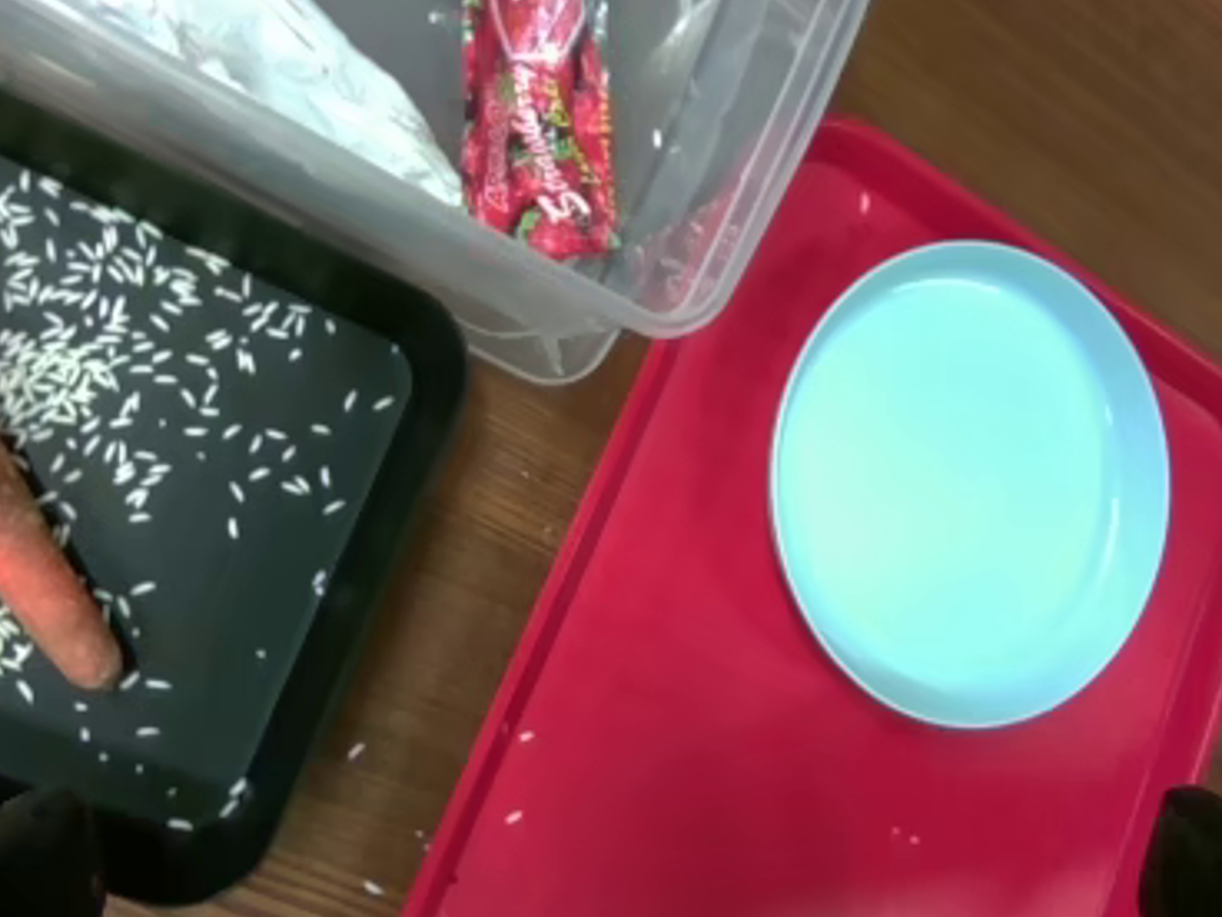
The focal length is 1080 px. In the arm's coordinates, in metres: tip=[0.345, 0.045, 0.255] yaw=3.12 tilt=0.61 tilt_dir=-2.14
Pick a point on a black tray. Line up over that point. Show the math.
Black tray: pixel (247, 642)
Spot straight below the gripper: (343, 612)
Gap right in the image ≈ -0.028 m
Gap up in the image ≈ -0.011 m
Image right, in the arm's axes = (cos(yaw), sin(yaw)) = (cos(3.12), sin(3.12)) = (-1.000, 0.022)
Image up, in the arm's axes = (-sin(yaw), cos(yaw)) = (-0.022, -1.000)
Move = gap right * image right + gap up * image up = -0.028 * (-1.000, 0.022) + (-0.011) * (-0.022, -1.000) = (0.028, 0.010) m
Target = tip + move = (0.345, 0.045) + (0.028, 0.010) = (0.373, 0.055) m
Length of the move = sqrt(0.028^2 + 0.010^2) = 0.030 m
Lined up to begin with (within 0.02 m)? 0.030 >= 0.02, so no
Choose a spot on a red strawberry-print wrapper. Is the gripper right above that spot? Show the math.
Red strawberry-print wrapper: pixel (536, 164)
Spot straight below the gripper: (343, 612)
Gap right in the image ≈ 0.058 m
Gap up in the image ≈ 0.146 m
Image right, in the arm's axes = (cos(yaw), sin(yaw)) = (cos(3.12), sin(3.12)) = (-1.000, 0.022)
Image up, in the arm's axes = (-sin(yaw), cos(yaw)) = (-0.022, -1.000)
Move = gap right * image right + gap up * image up = 0.058 * (-1.000, 0.022) + 0.146 * (-0.022, -1.000) = (-0.061, -0.145) m
Target = tip + move = (0.345, 0.045) + (-0.061, -0.145) = (0.284, -0.100) m
Length of the move = sqrt((-0.061)^2 + (-0.145)^2) = 0.157 m
Lined up (within 0.02 m)? 0.157 >= 0.02, so no
